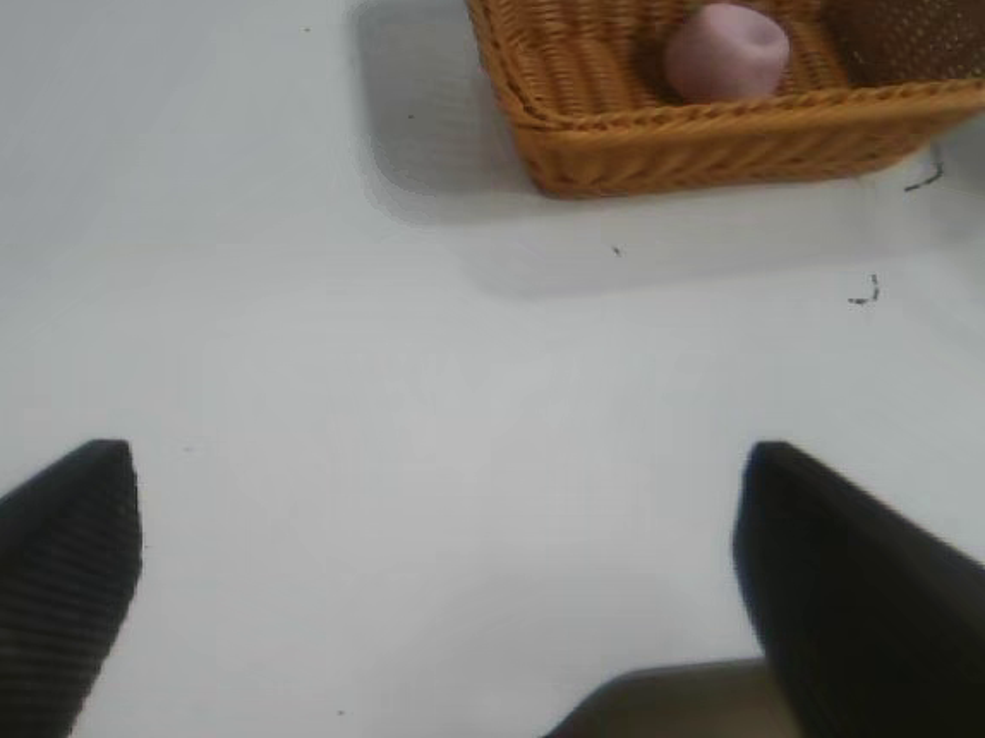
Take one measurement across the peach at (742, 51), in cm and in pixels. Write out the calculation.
Physical span: about 6.5 cm
Endpoints: (662, 55), (791, 49)
Span in the image = sqrt((791 - 662)^2 + (55 - 49)^2) = 129 px
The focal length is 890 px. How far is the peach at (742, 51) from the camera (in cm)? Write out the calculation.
Distance from the camera = focal length * physical span / span in the image = 890 * 6.5 / 129 = 44.8 cm
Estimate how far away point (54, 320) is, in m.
0.39
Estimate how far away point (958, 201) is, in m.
0.45
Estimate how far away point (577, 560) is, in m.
0.33
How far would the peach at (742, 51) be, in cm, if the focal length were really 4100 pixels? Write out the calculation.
Distance from the camera = focal length * physical span / span in the image = 4100 * 6.5 / 129 = 206.6 cm
